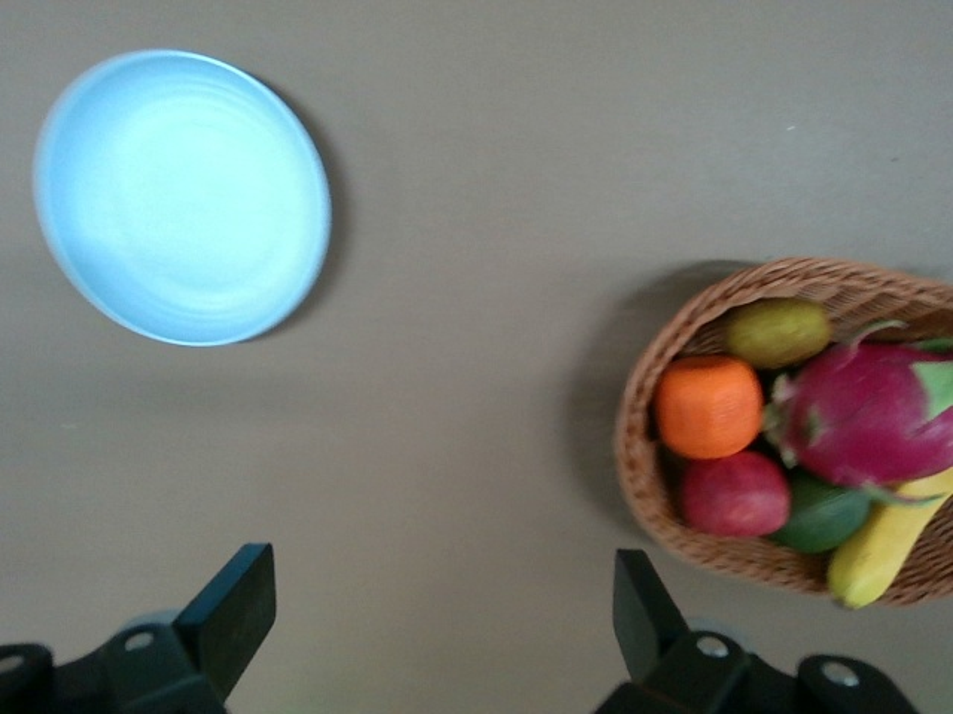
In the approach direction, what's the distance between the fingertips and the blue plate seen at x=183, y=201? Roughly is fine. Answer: Estimated 27 centimetres.
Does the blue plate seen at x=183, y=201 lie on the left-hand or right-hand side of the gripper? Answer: Hmm, left.
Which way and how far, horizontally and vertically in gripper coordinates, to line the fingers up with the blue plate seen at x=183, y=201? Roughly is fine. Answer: Go 21 centimetres left and 16 centimetres up.
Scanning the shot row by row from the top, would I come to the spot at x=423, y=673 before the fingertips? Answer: No.
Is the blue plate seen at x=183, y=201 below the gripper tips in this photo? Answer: No.
